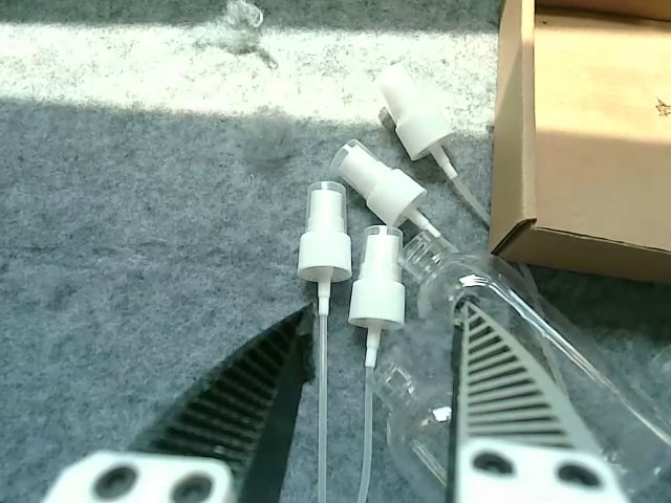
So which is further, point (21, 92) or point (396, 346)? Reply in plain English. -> For point (21, 92) versus point (396, 346), the deeper object is point (21, 92).
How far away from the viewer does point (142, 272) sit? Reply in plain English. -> The depth of point (142, 272) is 21.3 centimetres.
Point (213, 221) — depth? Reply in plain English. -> From the look of it, point (213, 221) is 22.0 centimetres from the camera.
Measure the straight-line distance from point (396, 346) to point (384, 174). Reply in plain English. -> The vector from point (396, 346) to point (384, 174) has a length of 7.4 centimetres.
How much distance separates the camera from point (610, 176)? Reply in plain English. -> The image puts point (610, 176) at a depth of 22.0 centimetres.
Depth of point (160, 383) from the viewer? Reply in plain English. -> From where the picture was taken, point (160, 383) is about 19.8 centimetres away.
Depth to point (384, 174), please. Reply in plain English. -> Point (384, 174) has a depth from the camera of 20.6 centimetres.
